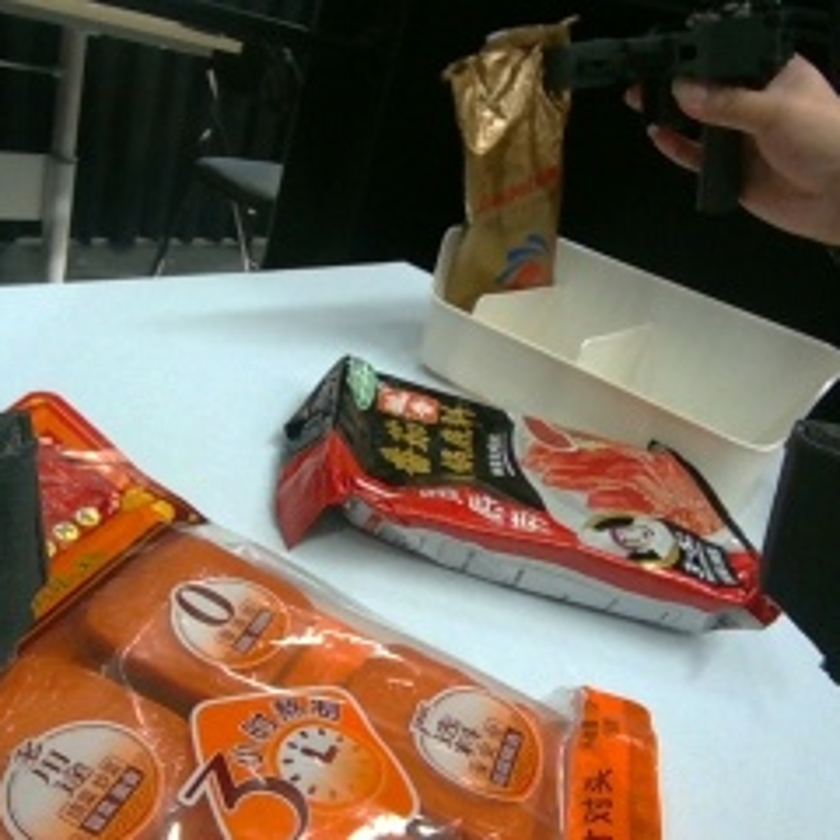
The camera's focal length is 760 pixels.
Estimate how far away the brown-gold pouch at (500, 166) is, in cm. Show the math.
Physical size ≈ 6.1 cm
Endpoints: (463, 166), (561, 166)
Size in pixels = 561 - 463 = 98 px
Depth = focal length · physical size / size in pixels = 760 · 6.1 / 98 = 47.3 cm
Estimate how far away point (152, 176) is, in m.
2.39
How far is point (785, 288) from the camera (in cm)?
101.5
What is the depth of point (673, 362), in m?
0.52
